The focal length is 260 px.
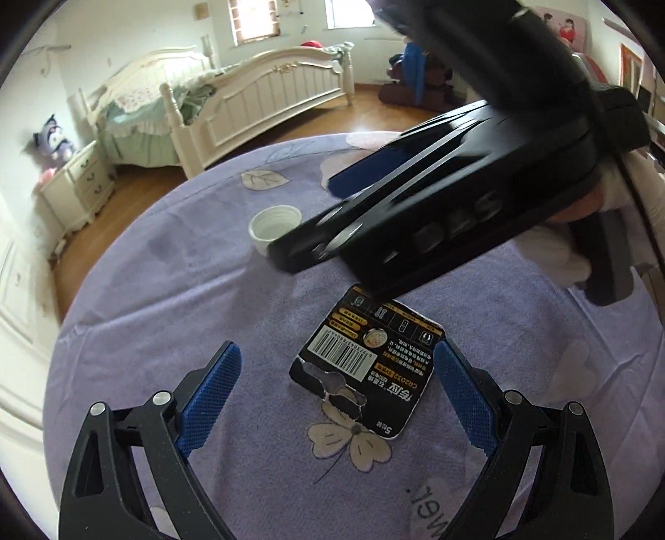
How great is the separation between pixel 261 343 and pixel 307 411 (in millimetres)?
43

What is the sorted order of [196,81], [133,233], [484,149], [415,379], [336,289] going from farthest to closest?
[196,81]
[133,233]
[336,289]
[415,379]
[484,149]

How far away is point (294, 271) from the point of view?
0.352 ft

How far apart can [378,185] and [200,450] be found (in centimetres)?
14.0

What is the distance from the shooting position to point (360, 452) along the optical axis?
0.094 m

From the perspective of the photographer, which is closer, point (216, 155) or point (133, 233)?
point (133, 233)

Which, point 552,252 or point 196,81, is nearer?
point 552,252

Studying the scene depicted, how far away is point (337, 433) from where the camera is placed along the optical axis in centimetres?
10.0

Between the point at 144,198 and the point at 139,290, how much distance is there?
5.975ft

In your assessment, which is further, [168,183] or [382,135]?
[168,183]

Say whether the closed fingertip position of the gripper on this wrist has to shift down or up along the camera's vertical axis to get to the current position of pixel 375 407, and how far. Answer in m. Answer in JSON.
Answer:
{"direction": "down", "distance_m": 0.024}

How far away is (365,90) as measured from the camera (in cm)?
254.6

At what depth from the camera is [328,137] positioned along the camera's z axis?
0.879ft

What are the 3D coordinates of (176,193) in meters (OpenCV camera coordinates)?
(-0.166, -0.088, 0.223)

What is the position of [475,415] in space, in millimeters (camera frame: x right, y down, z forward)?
(48, 47, 68)

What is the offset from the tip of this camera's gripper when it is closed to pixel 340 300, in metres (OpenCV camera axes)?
(0.003, -0.022, 0.007)

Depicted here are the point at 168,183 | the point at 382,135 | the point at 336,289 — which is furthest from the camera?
the point at 168,183

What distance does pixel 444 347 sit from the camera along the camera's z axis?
9.9 centimetres

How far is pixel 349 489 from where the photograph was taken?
83mm

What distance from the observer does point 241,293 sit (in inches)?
5.79

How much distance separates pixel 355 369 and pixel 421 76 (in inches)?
101.67

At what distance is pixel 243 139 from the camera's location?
135.7cm

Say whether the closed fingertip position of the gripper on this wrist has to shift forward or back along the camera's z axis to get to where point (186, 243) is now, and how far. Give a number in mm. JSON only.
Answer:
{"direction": "forward", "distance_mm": 46}

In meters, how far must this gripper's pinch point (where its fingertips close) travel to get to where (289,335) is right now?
0.024

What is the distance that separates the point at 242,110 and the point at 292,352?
161.2 cm

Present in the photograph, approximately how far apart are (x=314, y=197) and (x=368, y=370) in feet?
0.469

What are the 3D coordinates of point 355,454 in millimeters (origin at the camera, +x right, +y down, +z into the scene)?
(9, 78, 94)
